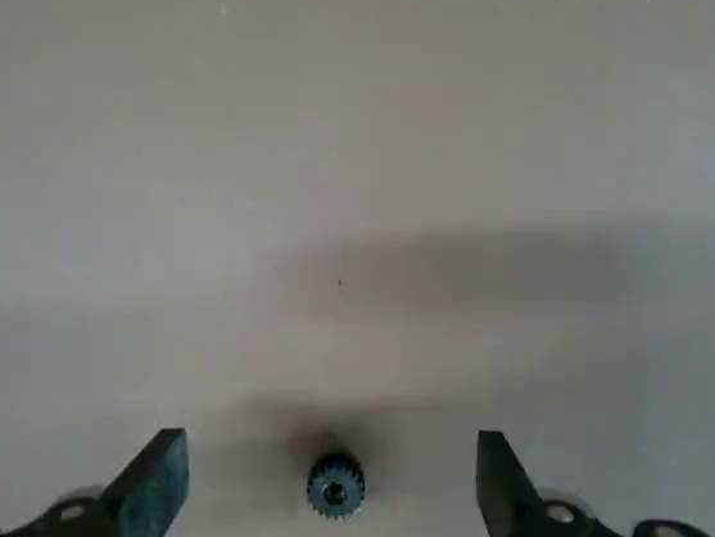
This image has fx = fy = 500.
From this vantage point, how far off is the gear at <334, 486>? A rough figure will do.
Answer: 19 centimetres.
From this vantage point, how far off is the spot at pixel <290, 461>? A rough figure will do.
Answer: 19 centimetres.
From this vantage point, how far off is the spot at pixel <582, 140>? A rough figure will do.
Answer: 19 centimetres.
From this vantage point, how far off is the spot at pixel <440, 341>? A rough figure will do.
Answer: 19 centimetres.
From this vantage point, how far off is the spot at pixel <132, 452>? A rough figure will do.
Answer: 19 centimetres.
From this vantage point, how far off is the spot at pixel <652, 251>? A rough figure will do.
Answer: 19 centimetres.
